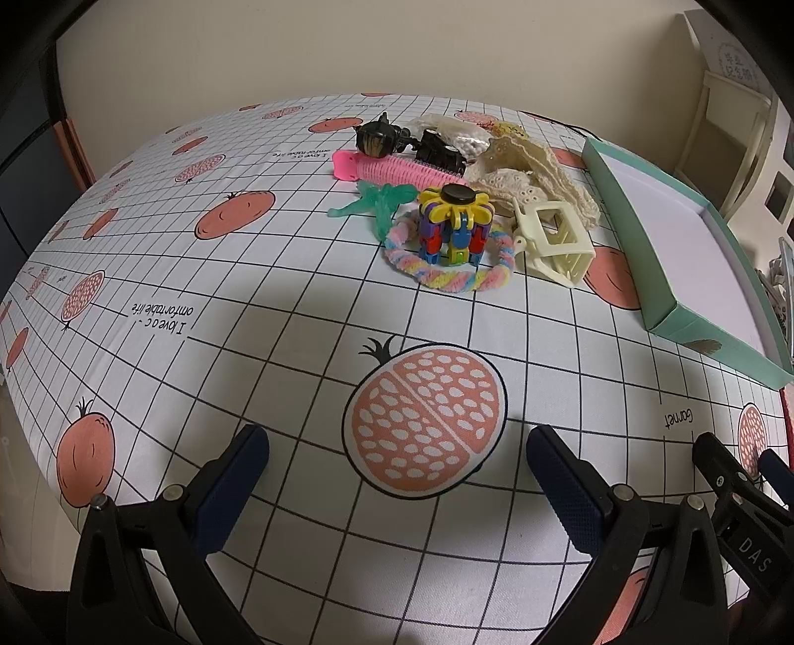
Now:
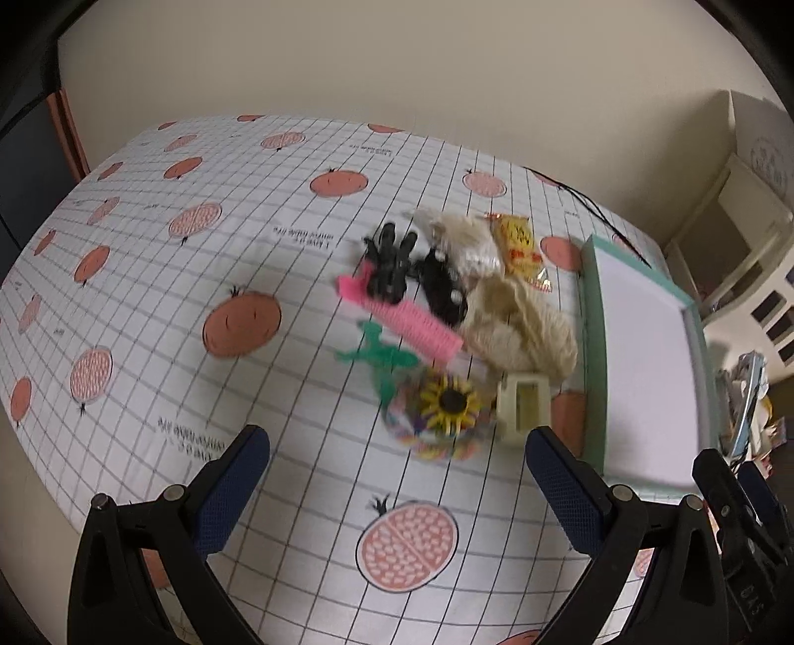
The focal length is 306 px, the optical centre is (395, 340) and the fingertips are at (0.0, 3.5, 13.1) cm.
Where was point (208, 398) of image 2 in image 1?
[187, 272]
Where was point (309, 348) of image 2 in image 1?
[302, 213]
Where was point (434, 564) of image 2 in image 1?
[475, 443]
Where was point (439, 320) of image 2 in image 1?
[438, 169]
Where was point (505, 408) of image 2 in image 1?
[529, 227]
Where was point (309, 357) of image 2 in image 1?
[301, 219]
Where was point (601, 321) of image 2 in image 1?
[619, 191]
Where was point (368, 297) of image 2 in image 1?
[363, 167]
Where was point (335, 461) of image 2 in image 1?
[321, 300]
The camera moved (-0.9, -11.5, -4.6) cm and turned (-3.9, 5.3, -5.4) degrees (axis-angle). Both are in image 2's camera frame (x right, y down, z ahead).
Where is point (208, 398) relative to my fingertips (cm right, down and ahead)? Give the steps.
Same point in image 1: (187, 272)
Lens distortion: too large to triangulate
Estimated depth ≈ 19.8 cm
Right of the camera ≈ -14.3 cm
Down from the camera ≈ 4.4 cm
From the fingertips = (right, down, depth) − fingertips = (-14.3, 4.4, 19.8) − (0.0, 3.5, 13.1) = (-14.3, 0.9, 6.7) cm
Would closing now pinch that exact spot? no
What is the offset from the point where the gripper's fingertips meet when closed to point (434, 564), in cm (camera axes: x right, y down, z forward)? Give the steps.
Same point in image 1: (475, 443)
Lens distortion: too large to triangulate
Estimated depth ≈ 16.3 cm
Right of the camera ≈ 2.6 cm
Down from the camera ≈ 15.0 cm
From the fingertips = (right, down, depth) − fingertips = (2.6, 15.0, 16.3) − (0.0, 3.5, 13.1) = (2.6, 11.5, 3.2) cm
Would closing now pinch that exact spot? no
